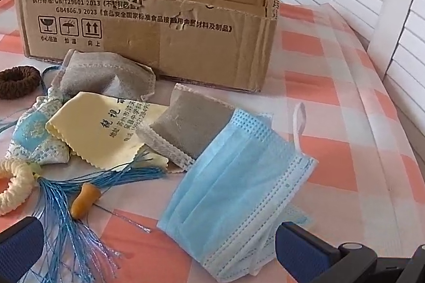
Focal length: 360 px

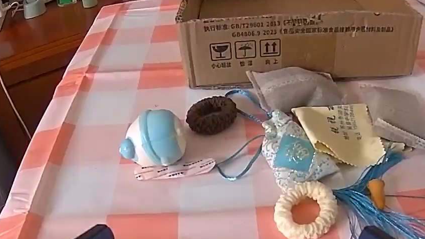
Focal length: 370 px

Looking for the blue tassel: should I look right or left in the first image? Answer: left
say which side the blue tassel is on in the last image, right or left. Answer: right
